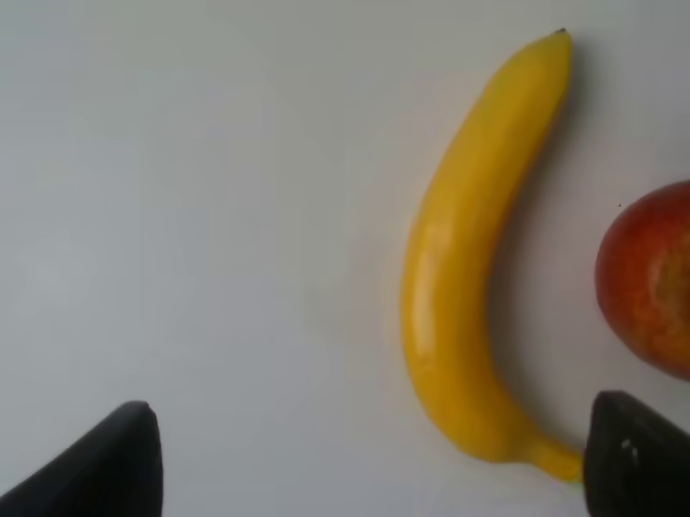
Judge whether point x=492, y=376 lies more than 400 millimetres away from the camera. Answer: no
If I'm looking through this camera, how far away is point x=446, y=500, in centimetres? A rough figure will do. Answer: 30 centimetres
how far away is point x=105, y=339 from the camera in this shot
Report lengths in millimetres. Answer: 311 millimetres
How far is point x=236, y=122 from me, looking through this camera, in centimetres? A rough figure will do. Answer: 31 centimetres
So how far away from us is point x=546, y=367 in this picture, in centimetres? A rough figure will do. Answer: 30 centimetres
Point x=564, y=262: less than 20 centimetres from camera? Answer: no
